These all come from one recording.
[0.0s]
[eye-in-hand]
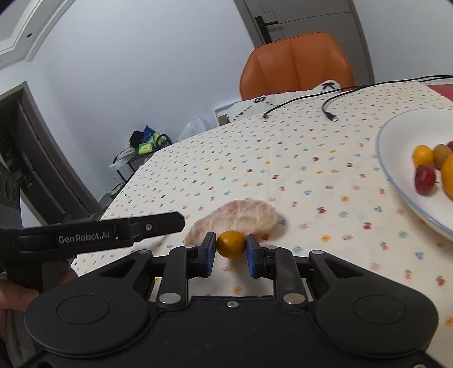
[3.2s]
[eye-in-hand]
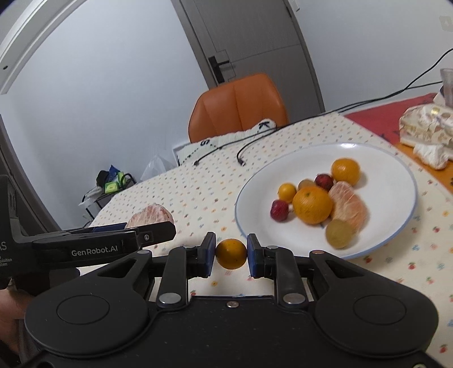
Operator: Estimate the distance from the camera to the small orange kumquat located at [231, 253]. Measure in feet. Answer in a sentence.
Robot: Along the camera's viewing axis, the small orange kumquat located at [231, 253] is 0.4 feet out.
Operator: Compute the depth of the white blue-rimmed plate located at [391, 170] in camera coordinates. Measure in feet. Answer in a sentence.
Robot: The white blue-rimmed plate located at [391, 170] appears at a camera distance of 0.6 feet.
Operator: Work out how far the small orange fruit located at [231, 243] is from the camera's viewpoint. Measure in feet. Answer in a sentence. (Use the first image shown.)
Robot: The scene depth at the small orange fruit located at [231, 243] is 0.4 feet.
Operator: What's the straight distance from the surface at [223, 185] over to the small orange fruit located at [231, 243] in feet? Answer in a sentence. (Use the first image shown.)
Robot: The surface at [223, 185] and the small orange fruit located at [231, 243] sit about 0.5 feet from each other.
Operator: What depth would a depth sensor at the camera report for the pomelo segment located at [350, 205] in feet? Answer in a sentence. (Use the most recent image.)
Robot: The depth of the pomelo segment located at [350, 205] is 0.6 feet.
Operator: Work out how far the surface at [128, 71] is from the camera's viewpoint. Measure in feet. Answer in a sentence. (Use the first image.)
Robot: Measured from the camera, the surface at [128, 71] is 5.0 feet away.
